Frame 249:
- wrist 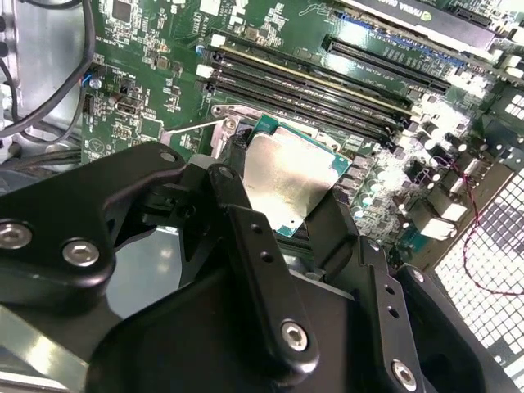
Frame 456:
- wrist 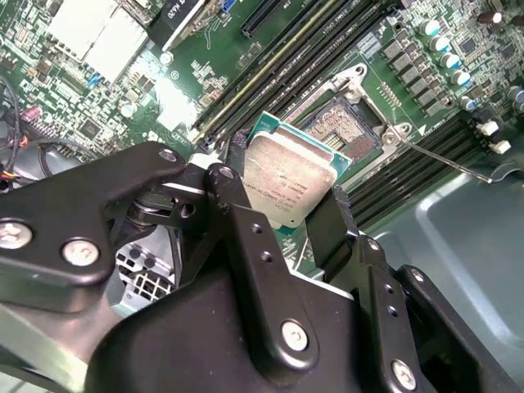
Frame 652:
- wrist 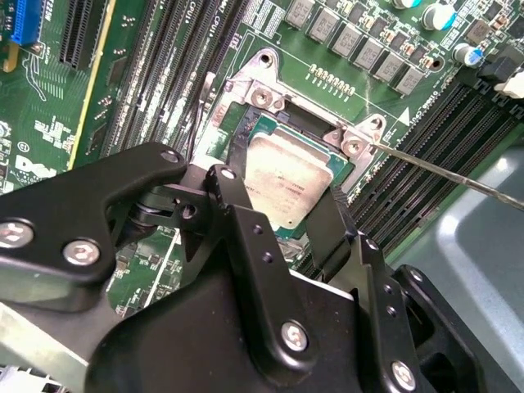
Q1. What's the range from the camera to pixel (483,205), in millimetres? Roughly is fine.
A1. 157

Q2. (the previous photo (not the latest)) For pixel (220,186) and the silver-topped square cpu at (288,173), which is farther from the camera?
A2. silver-topped square cpu at (288,173)

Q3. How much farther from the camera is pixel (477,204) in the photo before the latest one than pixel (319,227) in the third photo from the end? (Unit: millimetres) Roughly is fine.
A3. 79

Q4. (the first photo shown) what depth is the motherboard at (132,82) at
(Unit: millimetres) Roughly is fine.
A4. 228

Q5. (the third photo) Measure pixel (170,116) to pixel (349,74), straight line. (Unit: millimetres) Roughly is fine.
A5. 78

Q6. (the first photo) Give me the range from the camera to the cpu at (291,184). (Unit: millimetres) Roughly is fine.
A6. 152

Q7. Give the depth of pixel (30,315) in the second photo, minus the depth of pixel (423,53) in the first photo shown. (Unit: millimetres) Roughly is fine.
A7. -160

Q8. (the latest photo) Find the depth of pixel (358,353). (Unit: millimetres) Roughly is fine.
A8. 77

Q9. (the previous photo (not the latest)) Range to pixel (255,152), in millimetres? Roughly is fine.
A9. 142

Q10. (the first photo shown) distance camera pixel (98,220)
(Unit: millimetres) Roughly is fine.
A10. 71

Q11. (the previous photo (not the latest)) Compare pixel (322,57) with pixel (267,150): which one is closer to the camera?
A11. pixel (267,150)

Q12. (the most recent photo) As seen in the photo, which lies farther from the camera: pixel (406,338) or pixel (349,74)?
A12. pixel (349,74)

